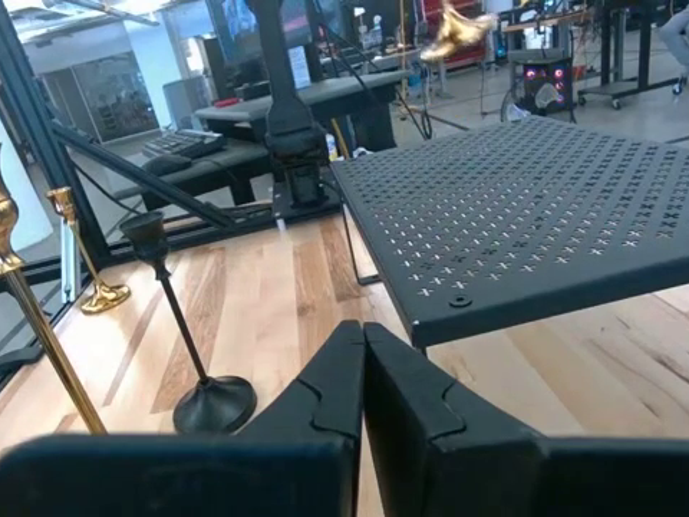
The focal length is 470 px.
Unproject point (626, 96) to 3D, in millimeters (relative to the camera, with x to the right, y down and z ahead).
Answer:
(2563, -1472, 4375)

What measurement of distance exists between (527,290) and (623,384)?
18.4 centimetres

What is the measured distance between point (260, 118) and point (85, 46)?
11.590 feet

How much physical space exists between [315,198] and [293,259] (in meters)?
0.16

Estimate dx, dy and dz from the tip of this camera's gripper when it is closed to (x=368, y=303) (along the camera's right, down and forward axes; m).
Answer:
(0.019, 0.028, 0.378)

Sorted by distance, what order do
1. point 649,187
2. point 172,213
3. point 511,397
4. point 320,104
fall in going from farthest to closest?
point 320,104 > point 172,213 > point 511,397 > point 649,187

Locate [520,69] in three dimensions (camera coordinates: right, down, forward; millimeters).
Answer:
(1383, -1492, 3759)

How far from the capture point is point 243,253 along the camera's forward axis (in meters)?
0.68

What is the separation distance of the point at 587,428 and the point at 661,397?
0.06 meters

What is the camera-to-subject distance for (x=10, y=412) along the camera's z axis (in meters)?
0.43

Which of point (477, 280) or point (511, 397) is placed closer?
point (477, 280)

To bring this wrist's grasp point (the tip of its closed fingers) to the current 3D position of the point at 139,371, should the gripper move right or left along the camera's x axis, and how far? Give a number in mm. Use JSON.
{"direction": "left", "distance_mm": 208}

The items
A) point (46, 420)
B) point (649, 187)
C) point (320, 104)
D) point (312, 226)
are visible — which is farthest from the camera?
point (320, 104)

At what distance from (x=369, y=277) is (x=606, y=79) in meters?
4.76

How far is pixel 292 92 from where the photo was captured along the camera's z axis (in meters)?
0.70

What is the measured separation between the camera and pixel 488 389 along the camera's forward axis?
343 millimetres

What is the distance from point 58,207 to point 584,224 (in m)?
0.58

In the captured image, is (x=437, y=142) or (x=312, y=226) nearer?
(x=437, y=142)

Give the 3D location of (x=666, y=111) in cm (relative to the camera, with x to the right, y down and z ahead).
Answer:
(251.5, -115.2, 377.2)

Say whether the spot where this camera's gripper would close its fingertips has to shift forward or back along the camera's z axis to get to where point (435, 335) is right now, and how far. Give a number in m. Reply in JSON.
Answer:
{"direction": "forward", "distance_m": 0.088}

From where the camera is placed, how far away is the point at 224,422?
34.9 centimetres

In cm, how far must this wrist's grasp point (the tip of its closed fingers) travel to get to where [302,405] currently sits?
4.5

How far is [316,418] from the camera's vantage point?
62mm

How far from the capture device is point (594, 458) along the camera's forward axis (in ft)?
0.12

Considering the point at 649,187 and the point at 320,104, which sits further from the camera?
the point at 320,104

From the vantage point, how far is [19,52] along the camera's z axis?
24.54 inches

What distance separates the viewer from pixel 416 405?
6.6 centimetres
